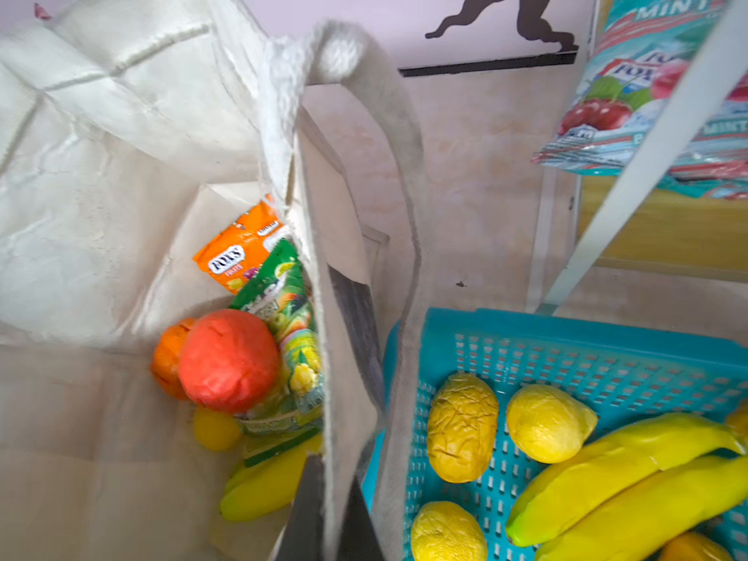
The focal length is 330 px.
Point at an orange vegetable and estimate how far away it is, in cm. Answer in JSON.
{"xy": [161, 370], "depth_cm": 29.7}
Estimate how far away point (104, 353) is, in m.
0.288
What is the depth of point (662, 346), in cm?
20.1
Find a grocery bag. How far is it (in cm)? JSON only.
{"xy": [129, 124], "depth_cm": 20.8}
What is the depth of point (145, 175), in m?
0.258
